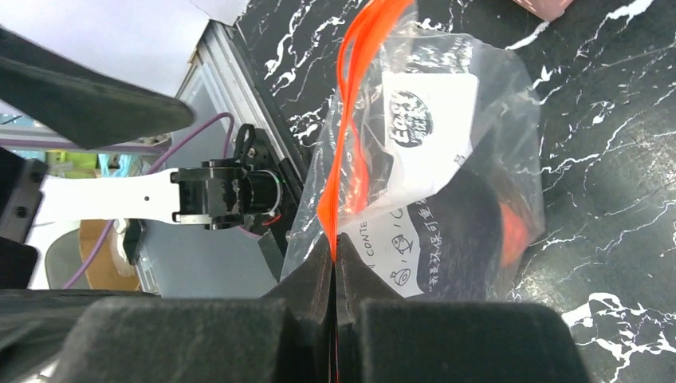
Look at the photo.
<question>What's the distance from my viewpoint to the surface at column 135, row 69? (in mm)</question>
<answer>602</answer>
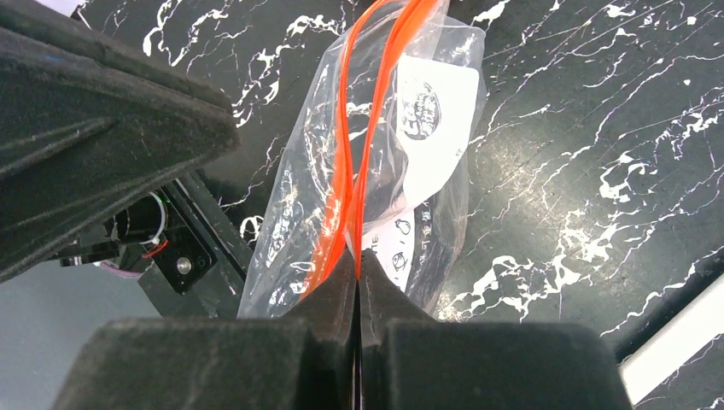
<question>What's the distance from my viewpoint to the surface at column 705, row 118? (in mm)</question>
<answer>297</answer>
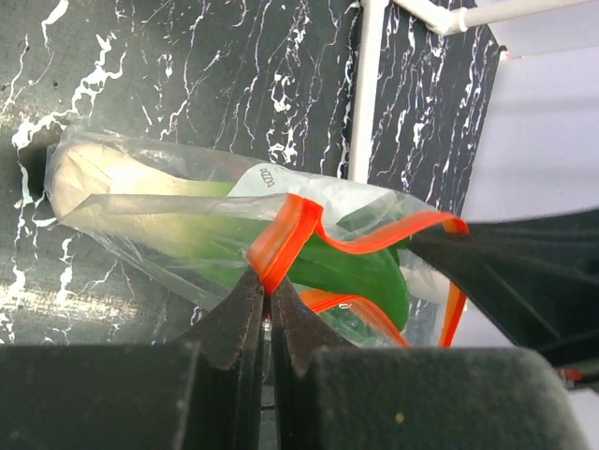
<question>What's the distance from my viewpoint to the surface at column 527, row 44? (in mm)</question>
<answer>861</answer>
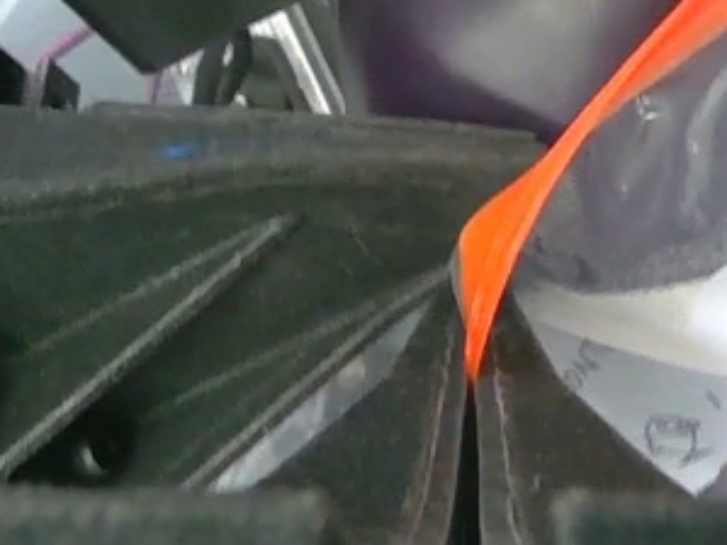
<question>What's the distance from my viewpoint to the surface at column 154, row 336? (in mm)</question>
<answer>130</answer>
